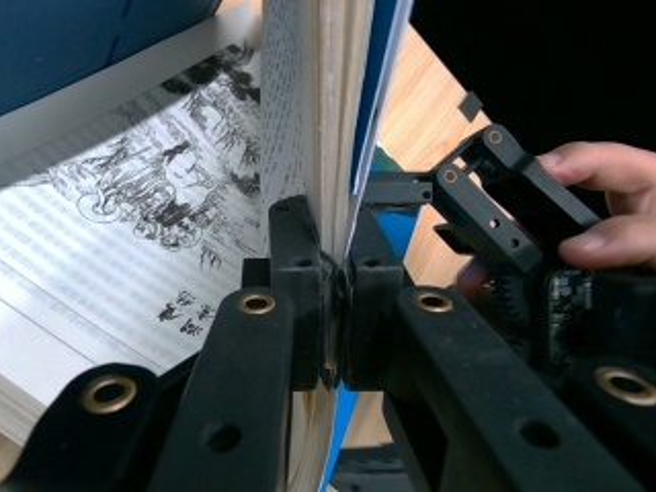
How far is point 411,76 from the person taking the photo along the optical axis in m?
0.438

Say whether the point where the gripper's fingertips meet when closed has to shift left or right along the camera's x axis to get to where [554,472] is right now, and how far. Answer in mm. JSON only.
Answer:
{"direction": "right", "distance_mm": 24}

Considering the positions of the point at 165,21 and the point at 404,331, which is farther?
the point at 165,21

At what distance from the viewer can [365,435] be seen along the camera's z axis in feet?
0.881

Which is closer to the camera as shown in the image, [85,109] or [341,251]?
[341,251]

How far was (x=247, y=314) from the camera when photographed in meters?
0.073

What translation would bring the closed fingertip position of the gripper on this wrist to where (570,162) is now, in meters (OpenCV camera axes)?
(0.103, -0.042, 0.085)

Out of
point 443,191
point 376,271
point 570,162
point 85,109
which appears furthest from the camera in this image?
point 85,109

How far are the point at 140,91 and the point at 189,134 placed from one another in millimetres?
36

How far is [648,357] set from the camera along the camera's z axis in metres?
0.143

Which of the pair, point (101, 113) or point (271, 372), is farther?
point (101, 113)

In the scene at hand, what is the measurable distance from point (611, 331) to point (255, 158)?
8.15 inches

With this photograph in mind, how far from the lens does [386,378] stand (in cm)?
8.9

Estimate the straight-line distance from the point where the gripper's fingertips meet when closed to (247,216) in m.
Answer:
0.157

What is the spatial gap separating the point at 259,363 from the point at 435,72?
470 millimetres

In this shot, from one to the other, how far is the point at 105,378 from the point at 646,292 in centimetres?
15.1

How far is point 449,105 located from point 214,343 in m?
0.451

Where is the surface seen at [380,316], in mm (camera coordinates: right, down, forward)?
(10, 13, 86)

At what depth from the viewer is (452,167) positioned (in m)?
0.168

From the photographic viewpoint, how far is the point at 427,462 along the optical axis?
0.233 ft

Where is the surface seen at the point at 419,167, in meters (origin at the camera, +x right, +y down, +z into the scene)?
(0.076, -0.067, 0.386)

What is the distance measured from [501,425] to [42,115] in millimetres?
235

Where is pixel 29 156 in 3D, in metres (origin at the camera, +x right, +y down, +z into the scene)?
(-0.141, -0.042, 0.196)

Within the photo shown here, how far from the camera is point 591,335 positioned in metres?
0.164

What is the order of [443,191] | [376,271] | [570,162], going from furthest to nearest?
[570,162] > [443,191] > [376,271]

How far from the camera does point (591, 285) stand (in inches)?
6.52

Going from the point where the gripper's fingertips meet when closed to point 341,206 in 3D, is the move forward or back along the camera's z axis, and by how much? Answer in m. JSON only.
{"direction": "back", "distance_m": 0.022}
